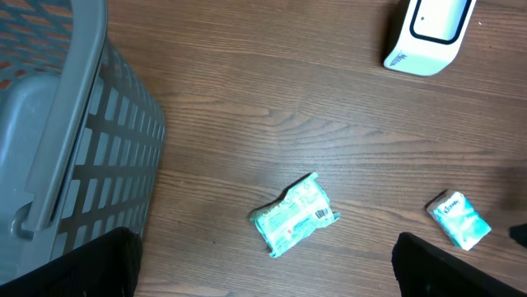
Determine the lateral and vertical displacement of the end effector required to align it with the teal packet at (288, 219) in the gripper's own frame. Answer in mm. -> The gripper should go 34 mm right and 188 mm down.
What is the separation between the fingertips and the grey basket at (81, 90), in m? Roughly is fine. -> That's about 0.12 m.
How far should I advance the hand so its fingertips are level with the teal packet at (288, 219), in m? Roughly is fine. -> Looks like 0.23 m.
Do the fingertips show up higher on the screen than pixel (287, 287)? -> Yes.
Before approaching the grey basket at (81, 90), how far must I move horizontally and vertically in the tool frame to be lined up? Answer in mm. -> In the end effector's frame, pointing the fingers straight at the grey basket at (81, 90) calls for a shift of 95 mm left and 39 mm up.
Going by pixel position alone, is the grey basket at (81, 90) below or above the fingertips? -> The grey basket at (81, 90) appears above the fingertips in the image.
